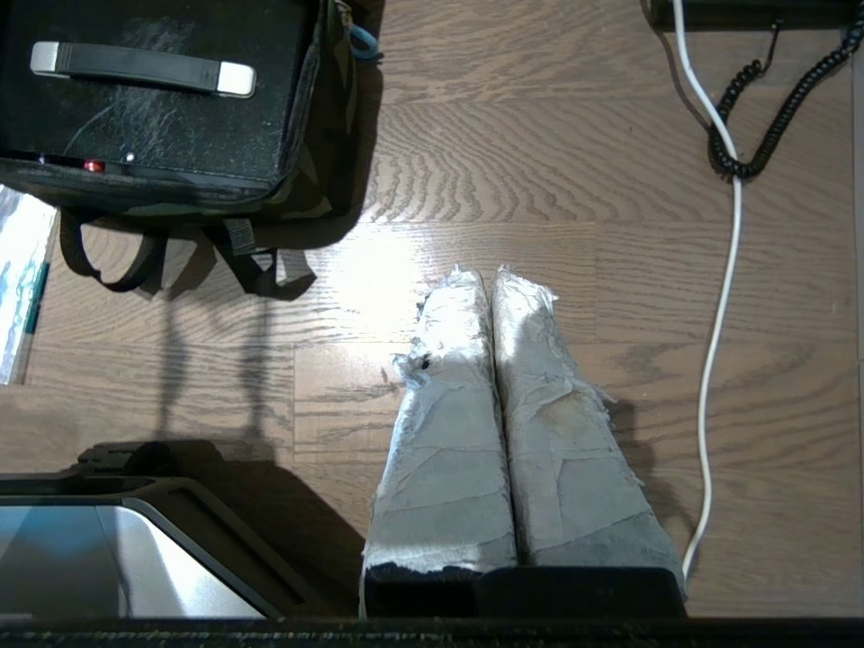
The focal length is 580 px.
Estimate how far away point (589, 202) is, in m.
0.636
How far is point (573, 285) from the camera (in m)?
0.634
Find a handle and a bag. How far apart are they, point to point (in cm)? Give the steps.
Handle: pixel (60, 59), depth ~ 49.6 cm
Bag: pixel (160, 109), depth ~ 50.2 cm
Gap across the image ~ 9.4 cm
Depth gap = 50.2 - 49.6 = 0.6 cm
Distance = sqrt(gap across the image**2 + depth gap**2) = sqrt(9.4**2 + 0.6**2) = 9.4 cm
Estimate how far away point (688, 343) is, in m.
0.625
